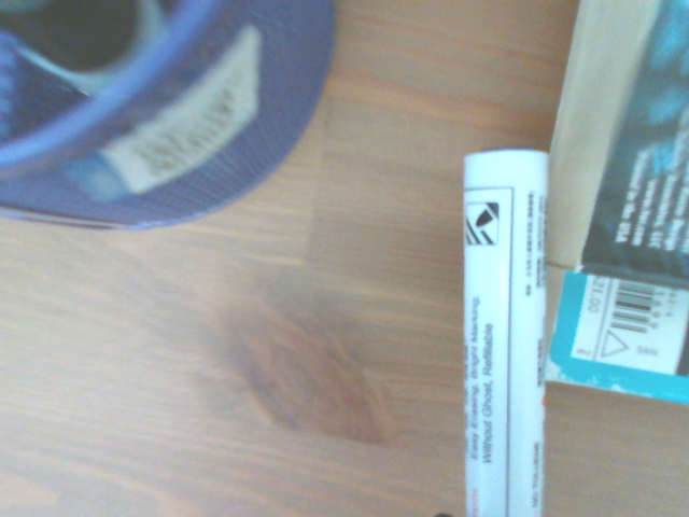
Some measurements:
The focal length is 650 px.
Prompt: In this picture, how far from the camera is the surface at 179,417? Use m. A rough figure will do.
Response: about 0.18 meters

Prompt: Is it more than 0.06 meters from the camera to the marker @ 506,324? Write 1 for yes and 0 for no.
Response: 1

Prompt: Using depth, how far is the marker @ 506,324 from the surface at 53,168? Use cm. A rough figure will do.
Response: about 8 centimeters

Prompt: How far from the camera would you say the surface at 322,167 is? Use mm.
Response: about 177 millimeters

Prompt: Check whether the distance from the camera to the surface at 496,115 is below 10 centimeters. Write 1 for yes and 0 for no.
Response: 0

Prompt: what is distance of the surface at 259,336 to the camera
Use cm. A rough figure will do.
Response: about 18 centimeters

